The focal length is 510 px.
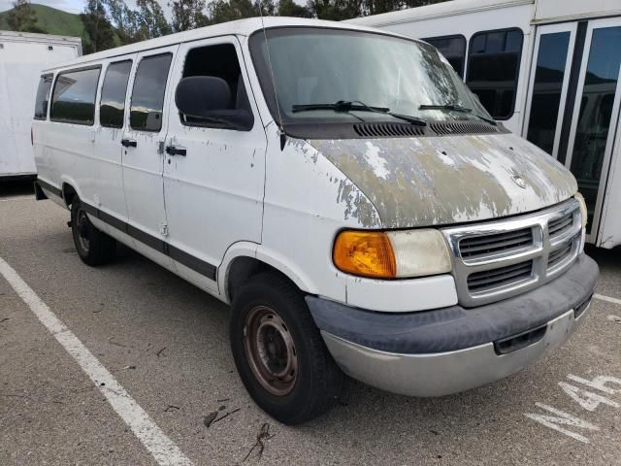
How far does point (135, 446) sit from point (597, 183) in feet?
17.0

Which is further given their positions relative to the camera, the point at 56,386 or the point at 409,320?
the point at 56,386

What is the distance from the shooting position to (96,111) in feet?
15.9

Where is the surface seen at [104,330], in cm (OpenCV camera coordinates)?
(-167, 79, 412)

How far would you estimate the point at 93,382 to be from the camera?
3346 mm

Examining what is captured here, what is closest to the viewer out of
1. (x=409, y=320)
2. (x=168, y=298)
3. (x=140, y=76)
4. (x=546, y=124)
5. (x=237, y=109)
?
(x=409, y=320)

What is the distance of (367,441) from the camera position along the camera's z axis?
280 cm

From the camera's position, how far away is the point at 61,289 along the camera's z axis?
5.00 m

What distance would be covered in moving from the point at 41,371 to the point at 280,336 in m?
1.81

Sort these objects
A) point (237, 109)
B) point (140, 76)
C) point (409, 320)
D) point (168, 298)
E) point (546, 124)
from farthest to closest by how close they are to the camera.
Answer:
point (546, 124)
point (168, 298)
point (140, 76)
point (237, 109)
point (409, 320)

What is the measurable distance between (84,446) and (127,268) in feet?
10.2

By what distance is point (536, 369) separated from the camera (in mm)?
3490

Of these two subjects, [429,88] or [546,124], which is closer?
[429,88]

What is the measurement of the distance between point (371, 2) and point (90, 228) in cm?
2587

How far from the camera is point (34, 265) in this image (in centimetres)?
575

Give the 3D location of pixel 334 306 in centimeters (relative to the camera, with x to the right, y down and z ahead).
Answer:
(11, 34, 240)

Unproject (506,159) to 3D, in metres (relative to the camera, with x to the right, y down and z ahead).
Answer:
(1.09, -0.41, 2.85)

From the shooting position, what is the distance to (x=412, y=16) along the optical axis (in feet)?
22.8

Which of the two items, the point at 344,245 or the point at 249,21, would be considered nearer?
the point at 344,245

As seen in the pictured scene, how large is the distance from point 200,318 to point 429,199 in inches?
104

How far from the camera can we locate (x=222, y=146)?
3047 millimetres

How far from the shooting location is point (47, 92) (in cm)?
633

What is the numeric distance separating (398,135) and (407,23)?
16.4ft
